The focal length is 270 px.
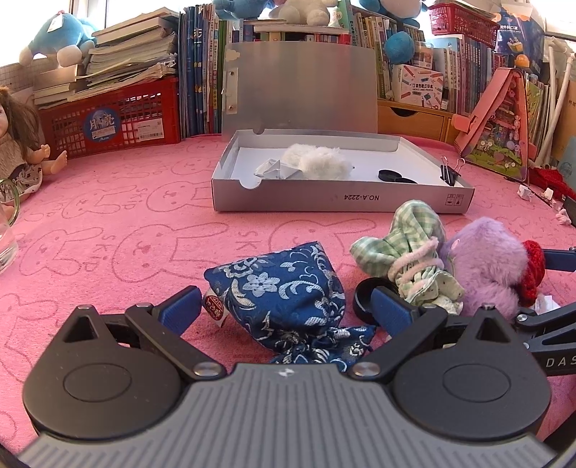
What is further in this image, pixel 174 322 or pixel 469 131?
pixel 469 131

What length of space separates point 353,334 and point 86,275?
20.4cm

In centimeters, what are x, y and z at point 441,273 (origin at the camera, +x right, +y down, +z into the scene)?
(8.3, 2.6, 12.7)

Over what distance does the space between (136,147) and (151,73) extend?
7.42 inches

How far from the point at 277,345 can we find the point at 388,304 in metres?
0.06

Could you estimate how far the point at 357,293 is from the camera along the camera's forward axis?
0.16 m

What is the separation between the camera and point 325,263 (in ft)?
0.52

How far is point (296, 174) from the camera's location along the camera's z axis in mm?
273

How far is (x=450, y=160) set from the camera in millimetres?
477

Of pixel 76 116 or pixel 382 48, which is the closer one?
pixel 76 116

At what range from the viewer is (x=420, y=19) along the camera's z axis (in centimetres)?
52.7

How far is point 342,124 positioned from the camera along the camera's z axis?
50.8 cm

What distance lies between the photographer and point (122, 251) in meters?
0.20

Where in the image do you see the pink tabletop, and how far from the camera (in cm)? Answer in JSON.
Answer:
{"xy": [108, 223], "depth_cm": 23.9}

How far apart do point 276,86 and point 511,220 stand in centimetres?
47.3

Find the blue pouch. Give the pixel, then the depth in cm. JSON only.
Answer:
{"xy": [284, 288], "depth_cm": 13.4}

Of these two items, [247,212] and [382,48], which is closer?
[247,212]

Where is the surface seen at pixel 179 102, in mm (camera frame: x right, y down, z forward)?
(-218, -250, 472)

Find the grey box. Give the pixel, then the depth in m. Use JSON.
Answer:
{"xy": [342, 196], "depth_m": 0.257}

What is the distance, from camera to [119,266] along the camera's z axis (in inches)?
7.41
